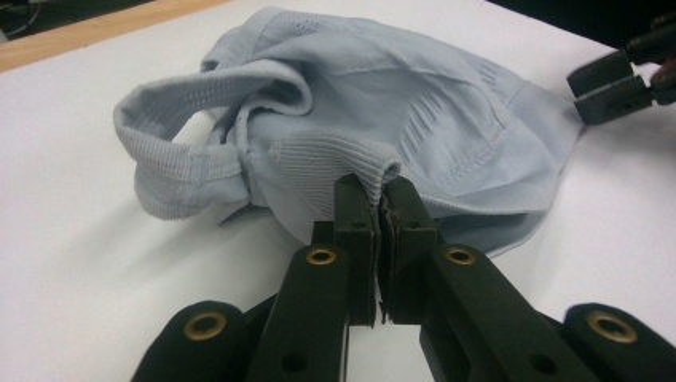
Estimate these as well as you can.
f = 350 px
Question: If you measured straight from pixel (522, 70) to pixel (15, 137) with a ruler, what would you get? I need it in cm.
Answer: ~42.0 centimeters.

Question: Pixel (644, 104) — depth? I need it in cm.
Answer: ~23.8 centimeters.

Question: How far is pixel (617, 59) from where the picture was taken? I need it in cm.
Answer: ~26.2 centimeters.

Question: How far from the camera would you say pixel (654, 218) is? I need it in cm.
Answer: ~23.0 centimeters.

Question: distance pixel (176, 212) and pixel (203, 285)
I need it in cm.
Answer: ~4.4 centimeters.

Question: How far is pixel (15, 137) from where the picture was taken? I need it in cm.
Answer: ~23.8 centimeters.

Question: Compared with pixel (522, 70), is pixel (203, 285) closer to the camera? Yes or no?
Answer: Yes.

